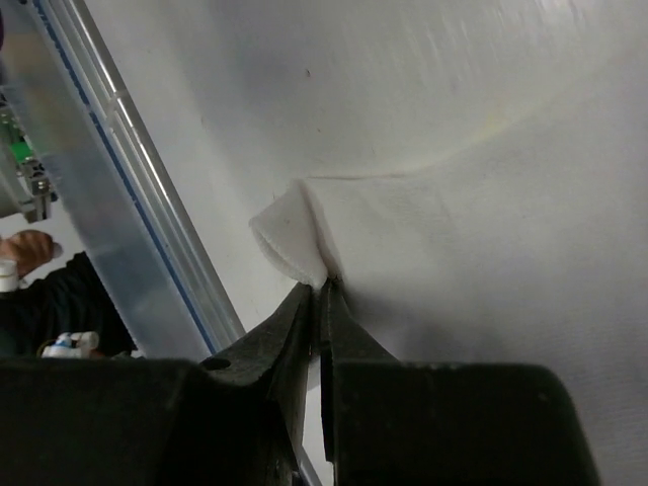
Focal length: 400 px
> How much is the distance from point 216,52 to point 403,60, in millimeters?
I'd say 89 mm.
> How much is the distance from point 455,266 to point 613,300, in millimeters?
I'd say 37 mm.
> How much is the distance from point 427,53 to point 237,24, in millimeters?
I'd say 78 mm.
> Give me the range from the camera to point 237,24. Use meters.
Roughly 0.136 m.
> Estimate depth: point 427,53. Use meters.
I'd say 0.090 m.
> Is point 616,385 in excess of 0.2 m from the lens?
nope
